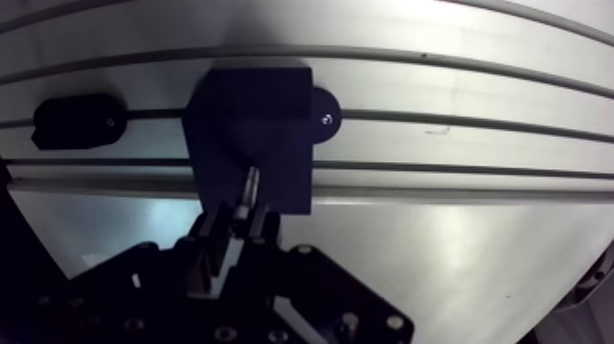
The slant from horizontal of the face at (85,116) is 21 degrees.
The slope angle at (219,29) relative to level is 0 degrees.
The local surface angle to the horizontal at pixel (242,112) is 84 degrees.
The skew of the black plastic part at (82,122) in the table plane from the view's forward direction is 87 degrees.
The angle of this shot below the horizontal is 53 degrees.
